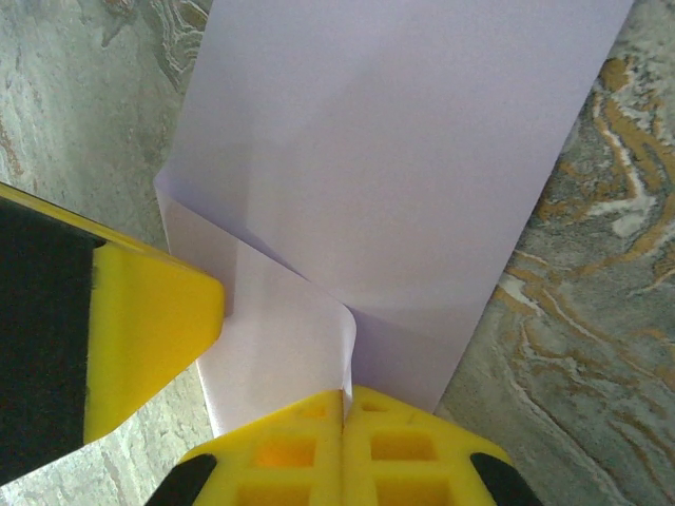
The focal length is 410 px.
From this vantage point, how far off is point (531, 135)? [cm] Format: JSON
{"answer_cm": 7.7}
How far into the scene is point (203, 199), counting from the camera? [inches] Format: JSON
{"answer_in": 4.6}
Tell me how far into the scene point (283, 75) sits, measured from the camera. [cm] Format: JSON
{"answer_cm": 10.3}
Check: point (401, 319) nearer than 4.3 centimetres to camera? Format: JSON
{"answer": false}
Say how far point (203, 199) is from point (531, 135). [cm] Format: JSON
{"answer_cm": 8.5}
